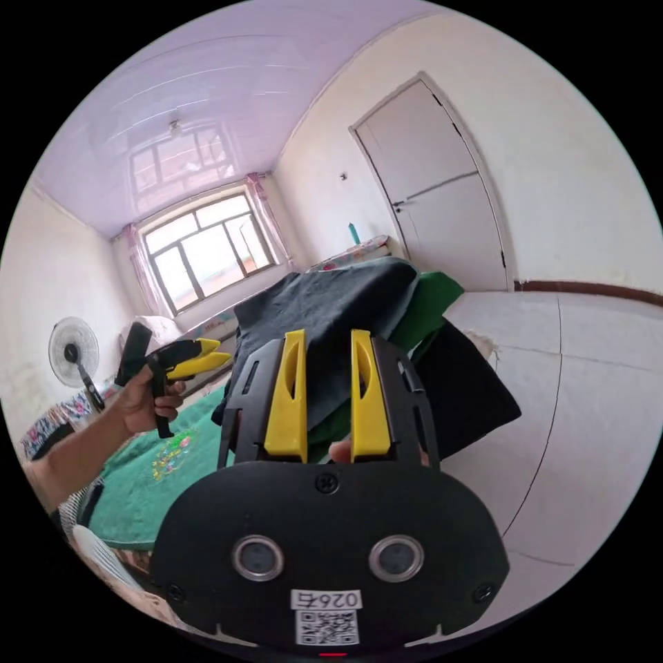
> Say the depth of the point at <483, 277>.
6.2 ft.
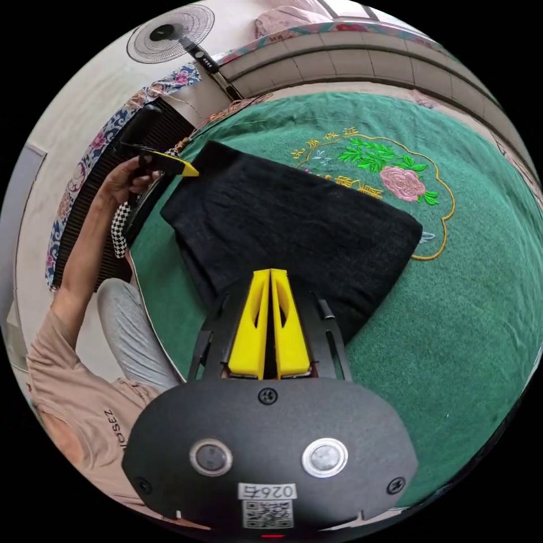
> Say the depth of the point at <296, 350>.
0.2 ft.
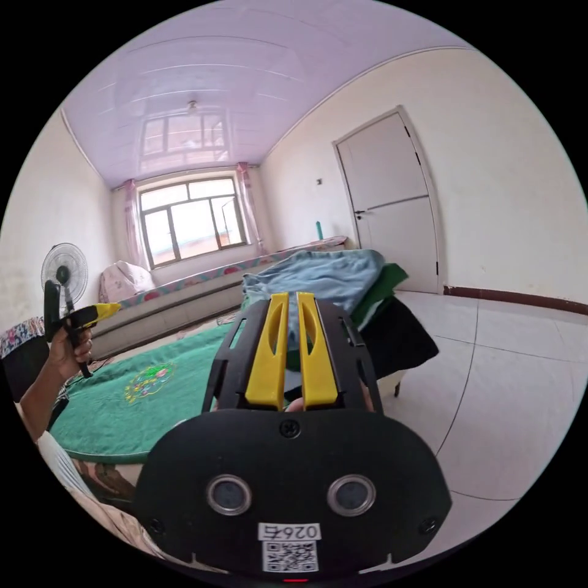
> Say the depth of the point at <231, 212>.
14.6 ft.
